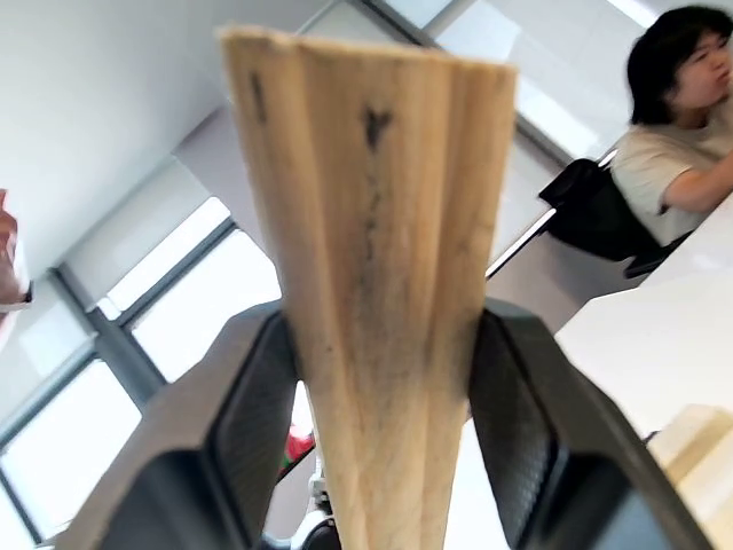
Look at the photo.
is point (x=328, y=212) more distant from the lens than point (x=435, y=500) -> no
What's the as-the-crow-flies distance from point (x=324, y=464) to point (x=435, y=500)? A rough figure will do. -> ~0.04 meters
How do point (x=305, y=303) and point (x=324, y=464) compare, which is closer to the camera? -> point (x=305, y=303)
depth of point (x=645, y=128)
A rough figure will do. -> ~0.98 meters
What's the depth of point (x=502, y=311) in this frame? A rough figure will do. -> ~0.08 meters
